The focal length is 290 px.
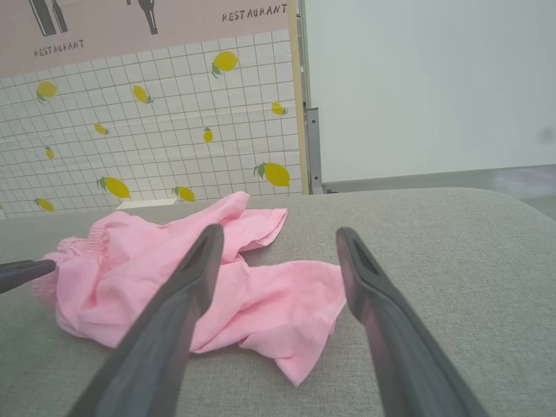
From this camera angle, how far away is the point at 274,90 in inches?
32.43

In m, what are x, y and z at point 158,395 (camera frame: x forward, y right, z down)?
(0.059, -0.025, 0.039)

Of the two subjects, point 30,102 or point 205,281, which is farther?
point 30,102

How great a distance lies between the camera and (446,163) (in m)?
1.036

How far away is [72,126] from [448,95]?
1.233 meters

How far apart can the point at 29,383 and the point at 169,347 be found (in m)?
0.249

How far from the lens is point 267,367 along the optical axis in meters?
0.207

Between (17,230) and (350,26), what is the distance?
3.132ft

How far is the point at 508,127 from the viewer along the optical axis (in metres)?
0.957

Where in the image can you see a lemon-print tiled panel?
(130, 127)

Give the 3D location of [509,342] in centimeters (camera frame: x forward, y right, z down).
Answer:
(20.1, 16.4, 9.5)

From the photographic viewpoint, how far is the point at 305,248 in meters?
0.321

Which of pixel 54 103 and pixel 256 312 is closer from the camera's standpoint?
pixel 256 312

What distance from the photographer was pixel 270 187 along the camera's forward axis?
3.185ft

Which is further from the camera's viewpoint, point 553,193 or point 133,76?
point 553,193

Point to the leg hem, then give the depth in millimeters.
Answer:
[304, 336], 187 millimeters

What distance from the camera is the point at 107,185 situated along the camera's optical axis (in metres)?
1.022

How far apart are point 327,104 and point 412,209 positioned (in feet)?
2.244

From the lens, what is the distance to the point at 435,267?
275 mm

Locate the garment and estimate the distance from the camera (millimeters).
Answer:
(130, 266), 237 millimeters
